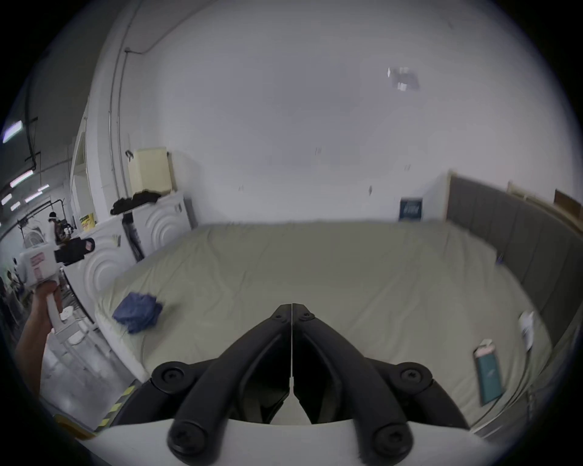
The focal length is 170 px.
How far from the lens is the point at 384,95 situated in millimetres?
780

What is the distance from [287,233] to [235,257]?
0.36 meters

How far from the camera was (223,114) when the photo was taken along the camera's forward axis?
1.12 meters

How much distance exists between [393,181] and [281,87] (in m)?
1.03

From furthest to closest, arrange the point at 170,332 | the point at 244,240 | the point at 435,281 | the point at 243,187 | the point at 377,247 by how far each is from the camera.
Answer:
the point at 243,187, the point at 244,240, the point at 377,247, the point at 435,281, the point at 170,332

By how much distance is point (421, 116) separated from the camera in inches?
29.71

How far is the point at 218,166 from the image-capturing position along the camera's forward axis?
4.343ft

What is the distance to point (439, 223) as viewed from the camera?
2.790 feet

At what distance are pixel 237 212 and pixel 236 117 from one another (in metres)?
0.80

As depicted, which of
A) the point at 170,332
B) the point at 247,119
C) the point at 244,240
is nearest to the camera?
the point at 170,332

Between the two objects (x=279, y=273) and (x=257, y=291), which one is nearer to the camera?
(x=257, y=291)

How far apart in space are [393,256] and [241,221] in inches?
47.75

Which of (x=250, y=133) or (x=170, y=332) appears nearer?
(x=170, y=332)

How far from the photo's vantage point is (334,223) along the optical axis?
109.0 cm

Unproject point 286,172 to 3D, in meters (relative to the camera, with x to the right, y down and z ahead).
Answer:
(-0.035, -0.442, 1.195)

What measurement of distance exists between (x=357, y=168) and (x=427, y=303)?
0.93 m

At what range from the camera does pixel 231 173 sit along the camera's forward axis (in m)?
1.32

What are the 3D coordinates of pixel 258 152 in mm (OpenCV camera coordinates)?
(-251, -605, 1190)

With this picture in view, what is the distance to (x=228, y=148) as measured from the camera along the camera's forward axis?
1234 millimetres

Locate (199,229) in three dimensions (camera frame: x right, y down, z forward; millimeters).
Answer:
(-782, -34, 1332)

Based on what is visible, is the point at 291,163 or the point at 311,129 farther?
the point at 291,163

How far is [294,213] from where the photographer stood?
51.29 inches

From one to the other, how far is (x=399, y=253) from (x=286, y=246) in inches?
21.08
